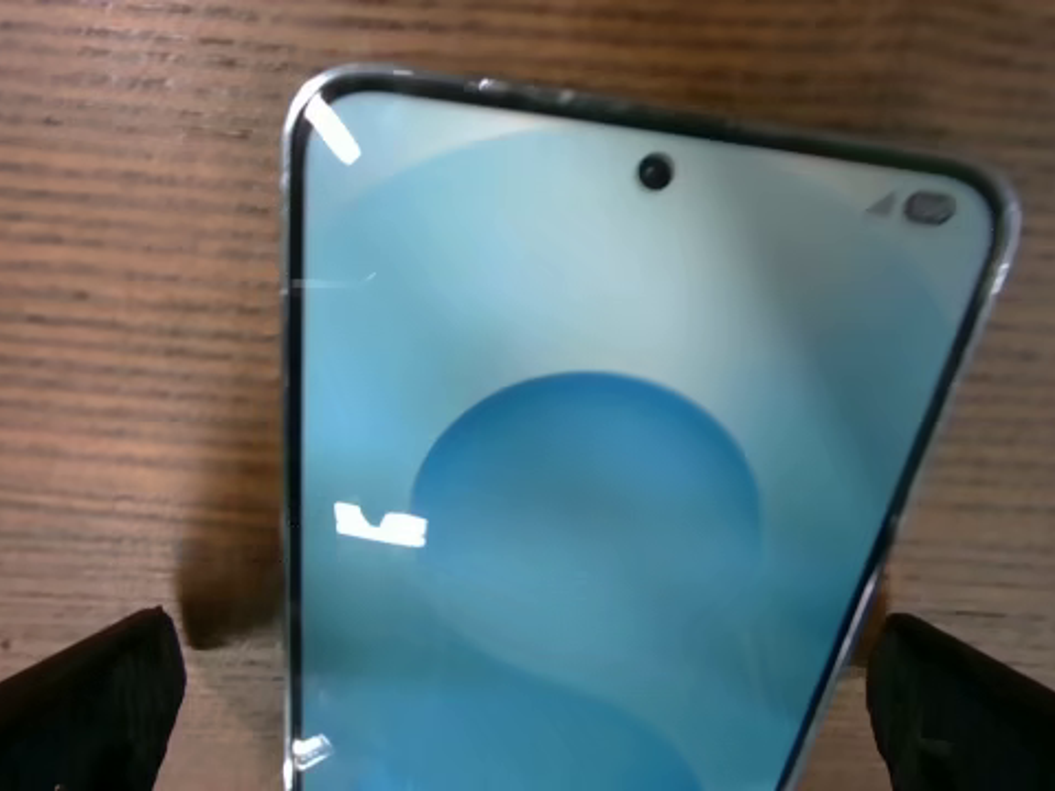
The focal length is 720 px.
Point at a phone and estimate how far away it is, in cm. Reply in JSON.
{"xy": [638, 306], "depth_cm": 7.9}
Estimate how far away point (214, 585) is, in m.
0.100
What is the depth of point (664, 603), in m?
0.094
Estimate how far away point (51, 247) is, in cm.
8.2
